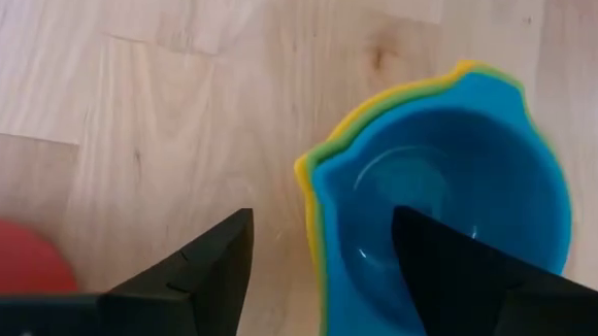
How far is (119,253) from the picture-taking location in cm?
12.8

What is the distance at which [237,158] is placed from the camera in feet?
0.44

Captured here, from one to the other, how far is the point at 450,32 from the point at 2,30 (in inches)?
7.29

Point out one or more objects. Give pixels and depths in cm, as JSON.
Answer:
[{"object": "blue bowl", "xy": [416, 185], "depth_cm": 12.0}]

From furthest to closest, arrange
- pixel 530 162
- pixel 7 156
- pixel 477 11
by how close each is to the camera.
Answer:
1. pixel 477 11
2. pixel 7 156
3. pixel 530 162

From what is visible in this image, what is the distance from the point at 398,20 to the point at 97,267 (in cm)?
16.0

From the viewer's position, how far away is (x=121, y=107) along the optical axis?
13.2 centimetres

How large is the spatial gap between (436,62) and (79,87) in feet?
0.49

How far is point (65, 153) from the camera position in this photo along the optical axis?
0.13 m

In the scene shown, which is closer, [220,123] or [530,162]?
[530,162]

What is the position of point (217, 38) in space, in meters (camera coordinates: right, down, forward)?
(-0.034, -0.054, 0.137)

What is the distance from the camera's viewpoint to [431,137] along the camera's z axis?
0.11m

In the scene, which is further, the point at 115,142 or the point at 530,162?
the point at 115,142

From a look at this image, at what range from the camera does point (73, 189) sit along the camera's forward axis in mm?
128

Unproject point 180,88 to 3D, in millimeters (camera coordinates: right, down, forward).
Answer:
(-48, -32, 135)

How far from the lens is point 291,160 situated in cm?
13.7

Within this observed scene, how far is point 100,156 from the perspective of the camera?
13.0 cm
